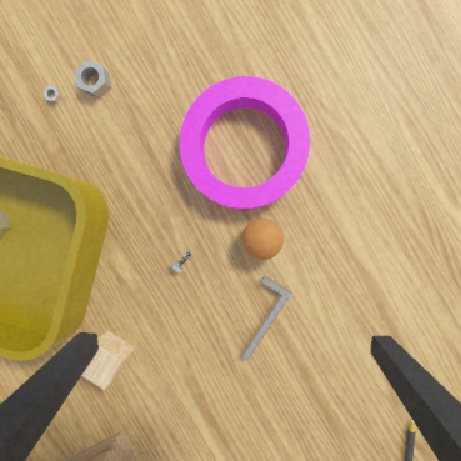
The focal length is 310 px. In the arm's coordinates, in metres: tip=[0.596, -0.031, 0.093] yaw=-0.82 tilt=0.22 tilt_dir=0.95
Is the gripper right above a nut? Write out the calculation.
Nut: pixel (88, 74)
Going straight down, the gripper lands at: (244, 265)
Offset right in the image ~ -0.146 m
Offset up in the image ~ 0.177 m
Image right, in the arm's axes = (cos(yaw), sin(yaw)) = (cos(-0.82), sin(-0.82)) = (0.682, -0.731)
Image up, in the arm's axes = (-sin(yaw), cos(yaw)) = (0.731, 0.682)
Move = offset right * image right + offset up * image up = -0.146 * (0.682, -0.731) + 0.177 * (0.731, 0.682) = (0.030, 0.227) m
Target = tip + move = (0.596, -0.031) + (0.030, 0.227) = (0.626, 0.196) m
Length of the move = sqrt(0.030**2 + 0.227**2) = 0.229 m
Lined up (within 0.02 m)? 0.229 >= 0.02, so no
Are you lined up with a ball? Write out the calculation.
Ball: pixel (262, 239)
Going straight down, the gripper lands at: (244, 265)
Offset right in the image ~ 0.015 m
Offset up in the image ~ 0.028 m
Image right, in the arm's axes = (cos(yaw), sin(yaw)) = (cos(-0.82), sin(-0.82)) = (0.682, -0.731)
Image up, in the arm's axes = (-sin(yaw), cos(yaw)) = (0.731, 0.682)
Move = offset right * image right + offset up * image up = 0.015 * (0.682, -0.731) + 0.028 * (0.731, 0.682) = (0.031, 0.008) m
Target = tip + move = (0.596, -0.031) + (0.031, 0.008) = (0.627, -0.023) m
Length of the move = sqrt(0.031**2 + 0.008**2) = 0.032 m
Lined up (within 0.02 m)? 0.032 >= 0.02, so no
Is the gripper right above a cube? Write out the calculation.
Cube: pixel (108, 360)
Going straight down, the gripper lands at: (244, 265)
Offset right in the image ~ -0.119 m
Offset up in the image ~ -0.081 m
Image right, in the arm's axes = (cos(yaw), sin(yaw)) = (cos(-0.82), sin(-0.82)) = (0.682, -0.731)
Image up, in the arm's axes = (-sin(yaw), cos(yaw)) = (0.731, 0.682)
Move = offset right * image right + offset up * image up = -0.119 * (0.682, -0.731) + (-0.081) * (0.731, 0.682) = (-0.140, 0.032) m
Target = tip + move = (0.596, -0.031) + (-0.140, 0.032) = (0.456, 0.001) m
Length of the move = sqrt((-0.140)**2 + 0.032**2) = 0.144 m
Lined up (within 0.02 m)? 0.144 >= 0.02, so no
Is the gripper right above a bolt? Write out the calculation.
Bolt: pixel (180, 262)
Going straight down, the gripper lands at: (244, 265)
Offset right in the image ~ -0.060 m
Offset up in the image ~ 0.004 m
Image right, in the arm's axes = (cos(yaw), sin(yaw)) = (cos(-0.82), sin(-0.82)) = (0.682, -0.731)
Image up, in the arm's axes = (-sin(yaw), cos(yaw)) = (0.731, 0.682)
Move = offset right * image right + offset up * image up = -0.060 * (0.682, -0.731) + 0.004 * (0.731, 0.682) = (-0.038, 0.047) m
Target = tip + move = (0.596, -0.031) + (-0.038, 0.047) = (0.558, 0.016) m
Length of the move = sqrt((-0.038)**2 + 0.047**2) = 0.060 m
Lined up (within 0.02 m)? 0.060 >= 0.02, so no
